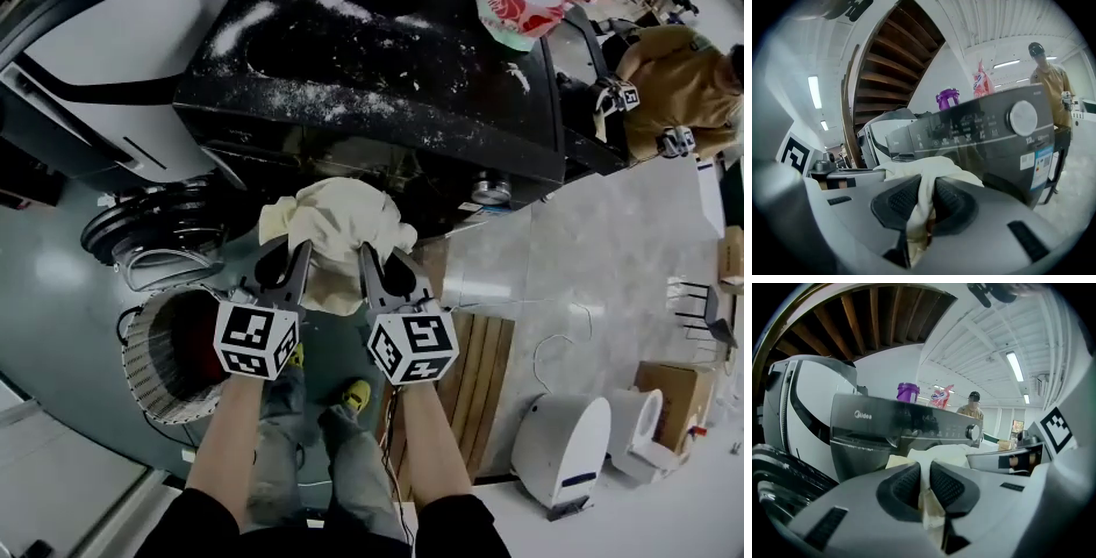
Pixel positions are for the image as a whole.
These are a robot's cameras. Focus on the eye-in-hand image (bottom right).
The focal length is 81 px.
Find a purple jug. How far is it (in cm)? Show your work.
Location: (908, 392)
Opposite edges: (897, 391), (918, 393)
Size in pixels = sqrt((918 - 897)^2 + (393 - 391)^2) = 21 px
True size: about 14.2 cm
Distance = focal length * true size / size in pixels = 81 * 14.2 / 21 = 54.8 cm
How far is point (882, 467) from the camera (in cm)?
18.2
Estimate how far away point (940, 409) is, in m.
0.234
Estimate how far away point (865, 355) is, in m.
1.055
